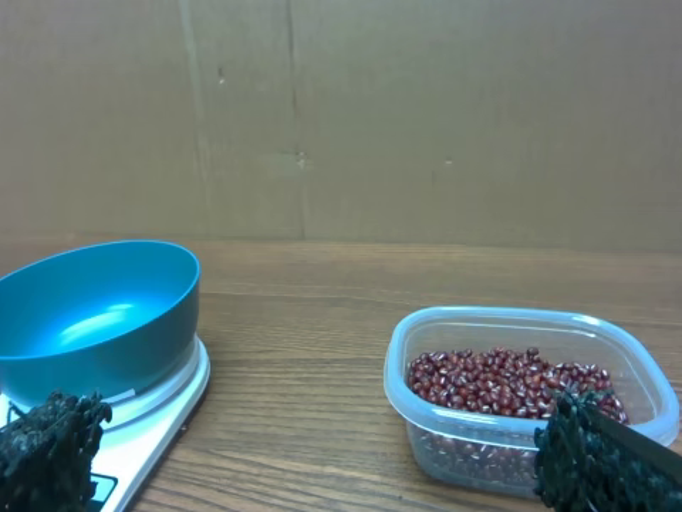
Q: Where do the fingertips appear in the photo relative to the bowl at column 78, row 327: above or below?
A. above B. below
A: B.
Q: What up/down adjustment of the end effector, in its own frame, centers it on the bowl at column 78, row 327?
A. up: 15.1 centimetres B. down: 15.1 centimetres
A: B.
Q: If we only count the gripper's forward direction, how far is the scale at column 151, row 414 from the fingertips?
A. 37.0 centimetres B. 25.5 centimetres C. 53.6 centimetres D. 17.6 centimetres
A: D.
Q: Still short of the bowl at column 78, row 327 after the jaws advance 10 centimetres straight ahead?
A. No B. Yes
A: B.
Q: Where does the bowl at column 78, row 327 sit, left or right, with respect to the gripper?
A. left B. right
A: A.
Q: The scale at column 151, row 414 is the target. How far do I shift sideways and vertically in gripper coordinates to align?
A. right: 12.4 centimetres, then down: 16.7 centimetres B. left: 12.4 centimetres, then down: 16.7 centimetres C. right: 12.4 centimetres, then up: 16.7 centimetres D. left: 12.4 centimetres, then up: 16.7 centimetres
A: B.
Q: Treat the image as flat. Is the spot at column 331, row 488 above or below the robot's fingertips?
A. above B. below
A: B.
